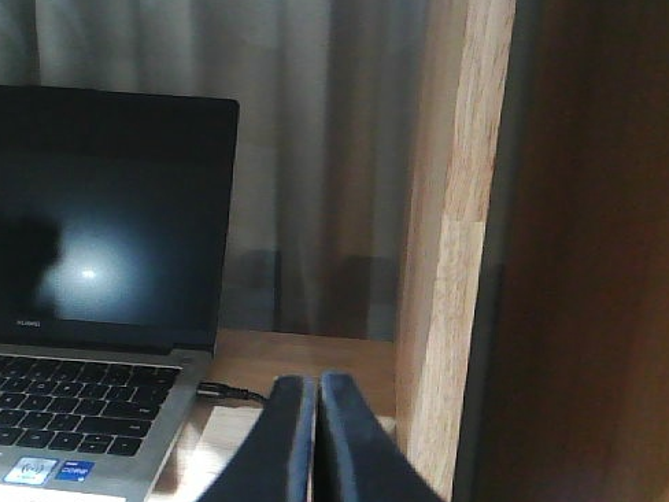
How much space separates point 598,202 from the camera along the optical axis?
1.674ft

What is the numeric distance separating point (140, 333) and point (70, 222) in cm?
11.2

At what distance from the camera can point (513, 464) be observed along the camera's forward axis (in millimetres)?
689

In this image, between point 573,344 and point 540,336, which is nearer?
point 573,344

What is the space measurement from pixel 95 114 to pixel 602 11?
16.50 inches

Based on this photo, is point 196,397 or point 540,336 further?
point 540,336

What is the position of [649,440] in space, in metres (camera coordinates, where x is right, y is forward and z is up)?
(0.192, 0.423, -0.116)

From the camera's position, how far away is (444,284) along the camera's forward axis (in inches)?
11.07

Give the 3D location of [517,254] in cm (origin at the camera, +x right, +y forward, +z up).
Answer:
(18.6, 69.7, -0.4)

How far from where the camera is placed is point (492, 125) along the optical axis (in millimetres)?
267

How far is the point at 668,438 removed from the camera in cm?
40.0

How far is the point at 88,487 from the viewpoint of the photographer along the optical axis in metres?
0.378

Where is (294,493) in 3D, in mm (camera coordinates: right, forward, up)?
(-5, 80, -28)

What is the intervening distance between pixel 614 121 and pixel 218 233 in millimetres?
313

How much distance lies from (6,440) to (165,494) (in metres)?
0.109

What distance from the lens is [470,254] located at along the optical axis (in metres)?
0.279

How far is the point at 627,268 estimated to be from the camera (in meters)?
0.459

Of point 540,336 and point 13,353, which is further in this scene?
point 540,336

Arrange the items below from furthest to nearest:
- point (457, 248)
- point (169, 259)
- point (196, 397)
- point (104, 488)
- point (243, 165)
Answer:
point (243, 165), point (169, 259), point (196, 397), point (104, 488), point (457, 248)

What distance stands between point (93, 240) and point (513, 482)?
0.464m

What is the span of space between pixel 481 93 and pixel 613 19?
315 mm

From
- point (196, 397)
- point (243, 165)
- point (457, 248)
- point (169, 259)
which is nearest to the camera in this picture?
point (457, 248)

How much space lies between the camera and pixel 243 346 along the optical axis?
57.6 cm
